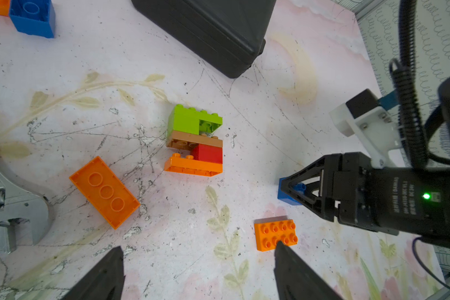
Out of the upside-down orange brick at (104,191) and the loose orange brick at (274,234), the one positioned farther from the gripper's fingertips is the loose orange brick.
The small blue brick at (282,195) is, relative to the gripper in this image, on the right.
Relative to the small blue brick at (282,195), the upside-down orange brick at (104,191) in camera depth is closer.
